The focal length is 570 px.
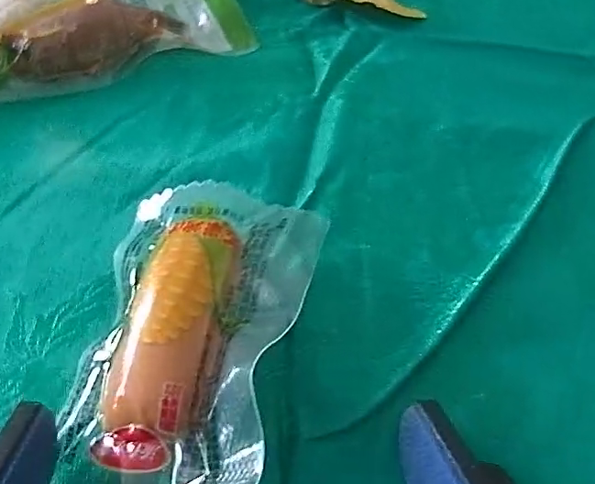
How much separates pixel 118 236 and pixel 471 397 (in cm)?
10.6

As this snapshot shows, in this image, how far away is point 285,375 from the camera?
0.426ft

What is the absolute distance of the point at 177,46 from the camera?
0.719 ft

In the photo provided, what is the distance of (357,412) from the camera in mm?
124

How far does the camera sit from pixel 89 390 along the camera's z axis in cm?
12.5

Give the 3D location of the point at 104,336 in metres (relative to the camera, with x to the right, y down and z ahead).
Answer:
(-0.048, 0.024, 0.136)

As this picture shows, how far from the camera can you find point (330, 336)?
0.449 feet

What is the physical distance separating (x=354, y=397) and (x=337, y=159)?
0.081 m

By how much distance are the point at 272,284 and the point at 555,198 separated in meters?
0.099

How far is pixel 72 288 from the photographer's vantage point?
0.146m

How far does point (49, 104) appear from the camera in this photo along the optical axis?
0.202 metres

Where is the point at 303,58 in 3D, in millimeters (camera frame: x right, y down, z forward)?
(3, -73, 218)

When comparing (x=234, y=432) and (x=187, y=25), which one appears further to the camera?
(x=187, y=25)

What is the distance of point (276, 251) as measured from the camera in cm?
13.7

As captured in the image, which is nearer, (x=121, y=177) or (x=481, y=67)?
(x=121, y=177)

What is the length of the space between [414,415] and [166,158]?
11.7 cm

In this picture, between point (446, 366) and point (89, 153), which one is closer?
point (446, 366)

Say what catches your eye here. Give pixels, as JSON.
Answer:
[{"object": "clear wrapper", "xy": [180, 362]}]
